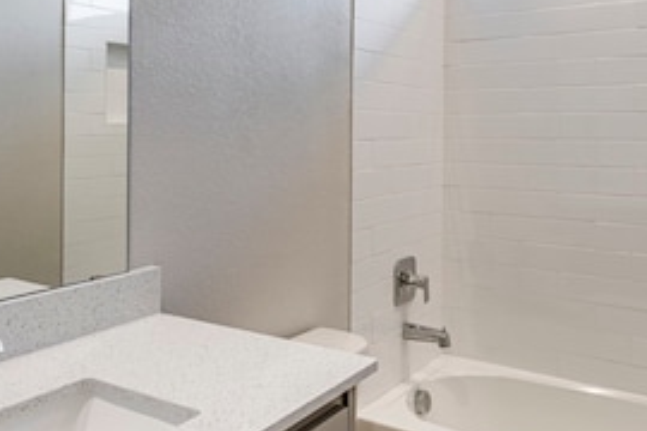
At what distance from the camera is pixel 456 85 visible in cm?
271

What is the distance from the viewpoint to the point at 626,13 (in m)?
2.31

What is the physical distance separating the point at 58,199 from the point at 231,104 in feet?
1.66

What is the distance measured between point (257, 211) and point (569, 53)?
1.40 metres

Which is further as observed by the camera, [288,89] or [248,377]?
[288,89]

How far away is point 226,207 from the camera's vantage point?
5.62ft

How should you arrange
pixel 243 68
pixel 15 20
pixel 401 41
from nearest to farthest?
pixel 15 20
pixel 243 68
pixel 401 41

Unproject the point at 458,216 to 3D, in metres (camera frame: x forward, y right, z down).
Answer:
(2.77, 0.56, -0.01)

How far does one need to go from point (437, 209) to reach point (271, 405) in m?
1.87

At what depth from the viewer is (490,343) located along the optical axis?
2768mm

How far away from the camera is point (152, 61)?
1459mm

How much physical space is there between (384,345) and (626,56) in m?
1.36

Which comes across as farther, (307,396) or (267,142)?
(267,142)

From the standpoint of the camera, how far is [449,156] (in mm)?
2775

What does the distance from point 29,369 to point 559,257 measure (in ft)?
6.49

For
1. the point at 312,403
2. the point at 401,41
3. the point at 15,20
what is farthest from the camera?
the point at 401,41

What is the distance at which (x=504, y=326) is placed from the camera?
2727mm

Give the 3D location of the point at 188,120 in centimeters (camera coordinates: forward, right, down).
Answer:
(157, -32, -23)

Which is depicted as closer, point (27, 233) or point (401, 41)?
point (27, 233)

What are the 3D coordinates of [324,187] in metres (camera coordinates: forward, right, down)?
(2.09, 0.01, -0.10)

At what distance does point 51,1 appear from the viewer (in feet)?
4.29

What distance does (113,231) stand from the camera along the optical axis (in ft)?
4.69

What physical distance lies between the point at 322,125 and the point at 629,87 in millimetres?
1167
